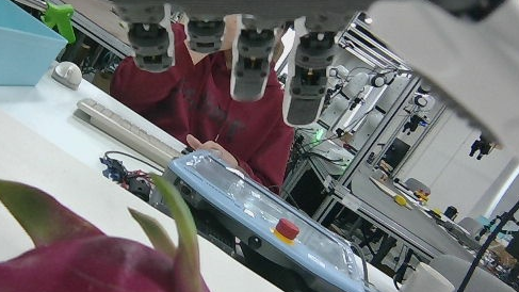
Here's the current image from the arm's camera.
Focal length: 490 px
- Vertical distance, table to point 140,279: 11 centimeters
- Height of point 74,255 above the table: 10 centimeters
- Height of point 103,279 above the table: 10 centimeters
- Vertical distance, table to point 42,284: 10 centimeters
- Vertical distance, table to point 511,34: 22 centimeters
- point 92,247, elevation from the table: 10 centimeters
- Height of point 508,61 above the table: 22 centimeters
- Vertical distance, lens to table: 20 centimeters
